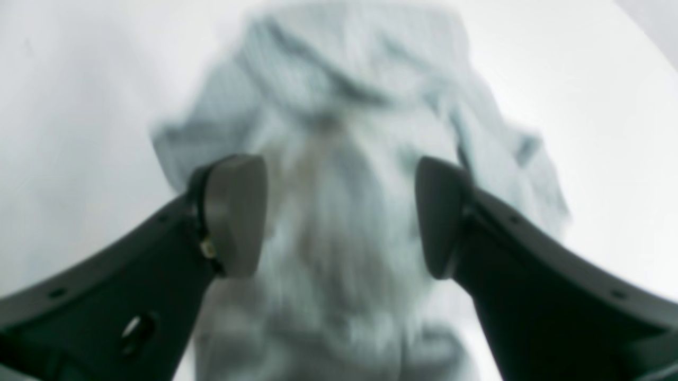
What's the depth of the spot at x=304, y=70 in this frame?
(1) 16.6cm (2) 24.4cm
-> 2
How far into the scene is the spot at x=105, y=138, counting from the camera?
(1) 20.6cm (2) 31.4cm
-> 1
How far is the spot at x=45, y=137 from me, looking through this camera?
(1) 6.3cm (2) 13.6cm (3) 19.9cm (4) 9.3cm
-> 3
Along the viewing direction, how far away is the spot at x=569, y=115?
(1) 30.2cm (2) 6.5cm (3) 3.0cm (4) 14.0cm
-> 1
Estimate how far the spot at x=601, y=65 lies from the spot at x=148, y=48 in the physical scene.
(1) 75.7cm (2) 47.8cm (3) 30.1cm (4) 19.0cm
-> 2
